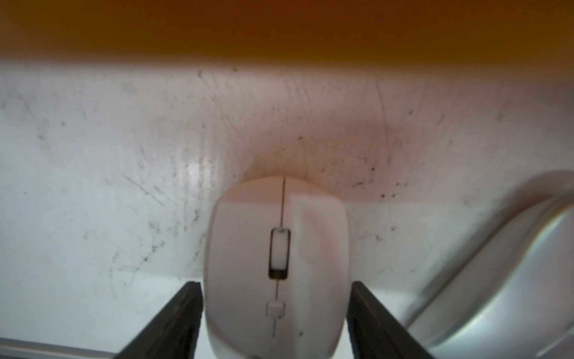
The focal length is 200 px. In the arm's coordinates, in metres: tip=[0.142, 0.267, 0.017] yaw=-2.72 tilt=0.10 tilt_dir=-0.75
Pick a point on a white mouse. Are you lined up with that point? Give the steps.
White mouse: at (278, 274)
Going straight down, the gripper lands at: (283, 276)
Gap right in the picture ≈ -0.002 m
Gap up in the picture ≈ 0.026 m
Picture right, in the arm's axes = (cos(yaw), sin(yaw)) = (cos(-2.72), sin(-2.72)) = (-0.912, -0.409)
Picture up, in the arm's axes = (-sin(yaw), cos(yaw)) = (0.409, -0.912)
Move = gap right * picture right + gap up * picture up = -0.002 * (-0.912, -0.409) + 0.026 * (0.409, -0.912) = (0.012, -0.023) m
New position = tip + move = (0.142, 0.267) + (0.012, -0.023) = (0.154, 0.244) m
Length of the move = sqrt(0.012^2 + (-0.023)^2) = 0.026 m
Lined up (within 0.02 m)? 0.026 >= 0.02, so no
